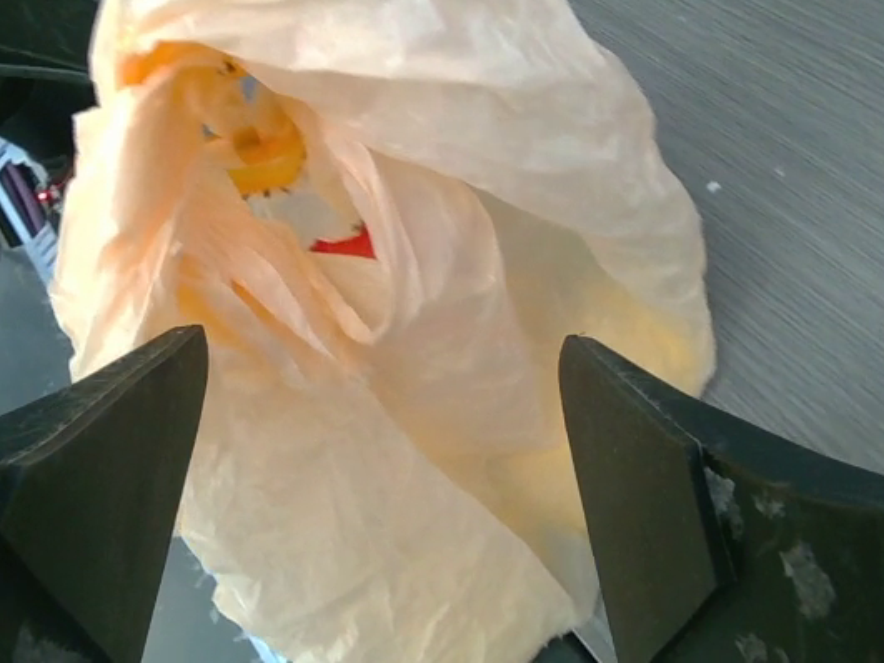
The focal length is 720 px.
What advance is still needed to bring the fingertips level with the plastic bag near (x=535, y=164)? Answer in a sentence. The forward offset of the plastic bag near (x=535, y=164) from the gripper's fingertips along the gripper's pointing direction is 1.5 inches.
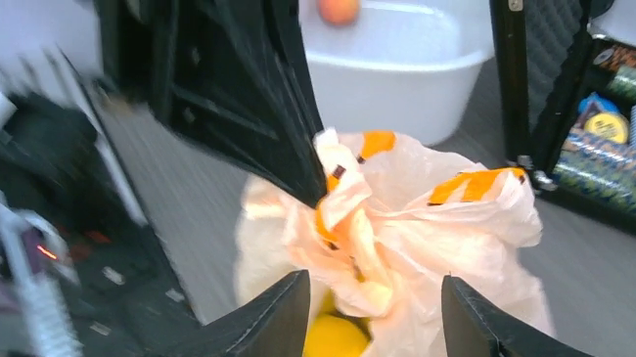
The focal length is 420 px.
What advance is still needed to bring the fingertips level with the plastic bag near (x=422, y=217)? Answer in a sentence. The forward offset of the plastic bag near (x=422, y=217) from the gripper's fingertips along the gripper's pointing direction is 2.0 inches.
